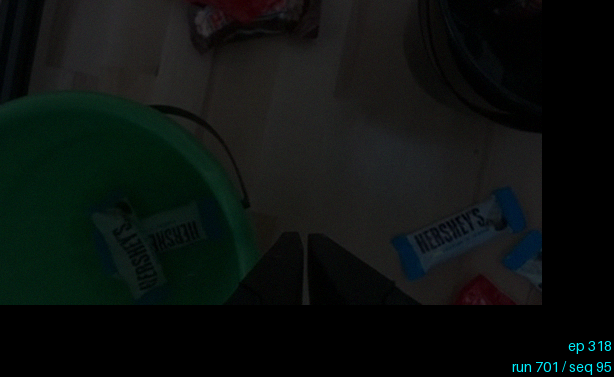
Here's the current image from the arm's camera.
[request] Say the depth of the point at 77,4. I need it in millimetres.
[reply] 319
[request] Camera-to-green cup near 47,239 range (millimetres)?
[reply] 268
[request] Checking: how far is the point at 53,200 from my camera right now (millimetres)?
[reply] 266
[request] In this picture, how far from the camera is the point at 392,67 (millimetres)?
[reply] 312
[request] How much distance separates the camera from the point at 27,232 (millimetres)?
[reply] 250
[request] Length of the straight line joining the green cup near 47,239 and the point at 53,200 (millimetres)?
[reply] 27
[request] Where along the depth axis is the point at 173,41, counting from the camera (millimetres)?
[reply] 316
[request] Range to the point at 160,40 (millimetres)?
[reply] 317
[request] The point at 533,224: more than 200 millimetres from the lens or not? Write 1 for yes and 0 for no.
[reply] 1
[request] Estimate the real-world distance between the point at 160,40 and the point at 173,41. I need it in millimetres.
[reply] 10
